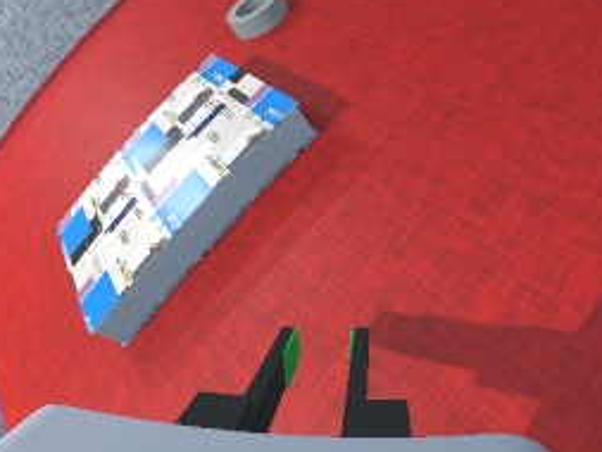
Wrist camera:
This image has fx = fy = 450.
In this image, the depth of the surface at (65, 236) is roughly 30.9 cm.
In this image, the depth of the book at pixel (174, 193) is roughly 26.1 cm.
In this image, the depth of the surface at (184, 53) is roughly 41.7 cm.
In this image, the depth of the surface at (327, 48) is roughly 30.7 cm.
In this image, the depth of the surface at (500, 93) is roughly 21.8 cm.
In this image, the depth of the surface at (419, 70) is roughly 25.4 cm.
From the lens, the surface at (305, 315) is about 21.2 cm away.
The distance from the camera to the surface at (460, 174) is 20.7 cm.
